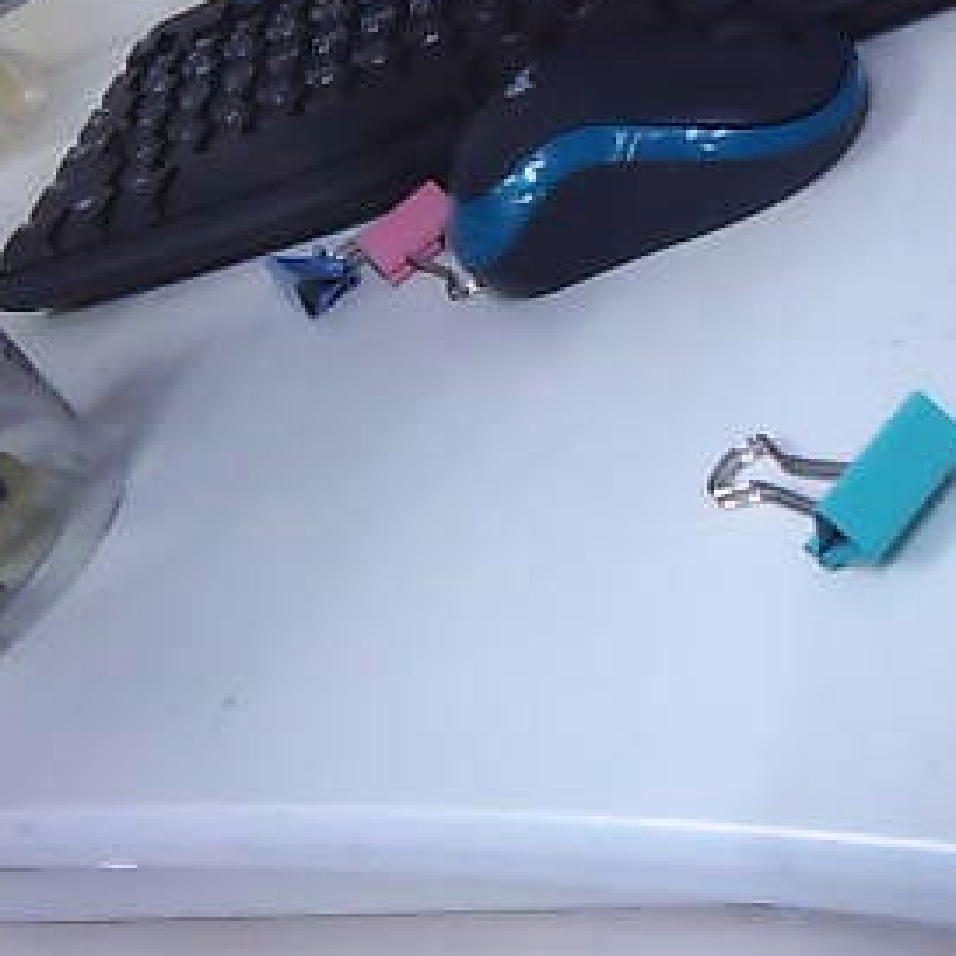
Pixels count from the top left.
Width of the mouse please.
0.046 metres

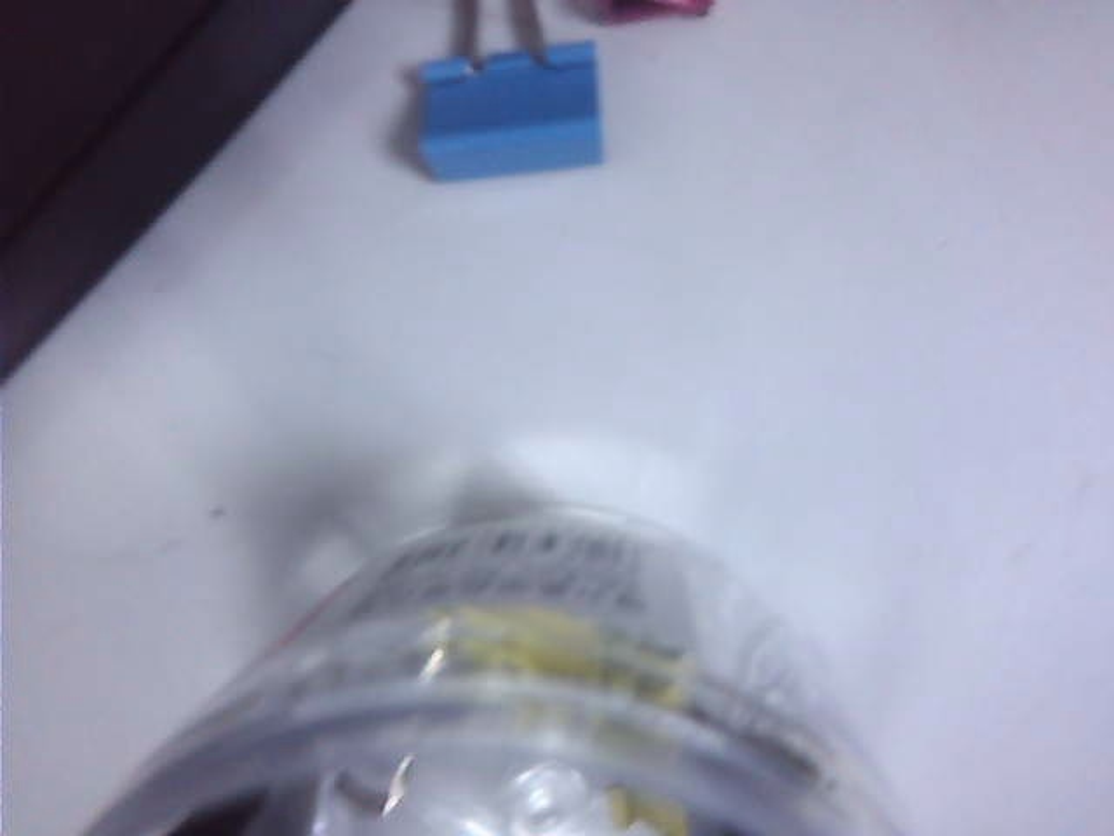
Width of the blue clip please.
0.016 metres

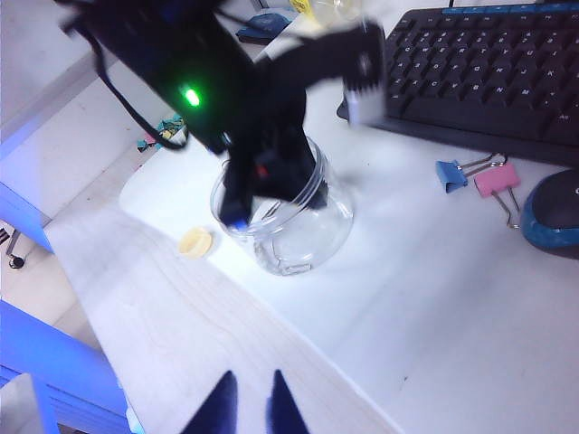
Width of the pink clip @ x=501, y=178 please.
0.018 metres

